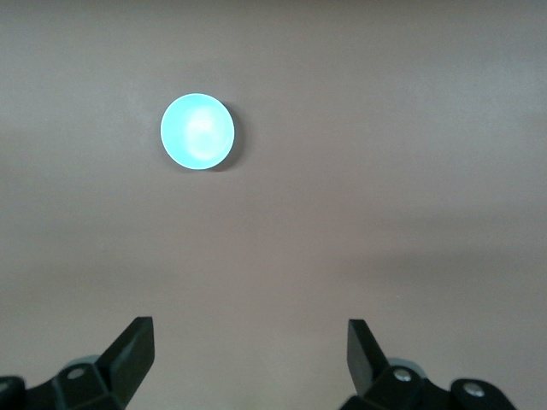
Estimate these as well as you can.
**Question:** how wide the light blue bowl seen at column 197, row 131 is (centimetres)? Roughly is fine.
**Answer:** Probably around 12 centimetres.

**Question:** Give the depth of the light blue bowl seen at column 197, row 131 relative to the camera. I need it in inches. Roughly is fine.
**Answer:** I'd estimate 22 inches.

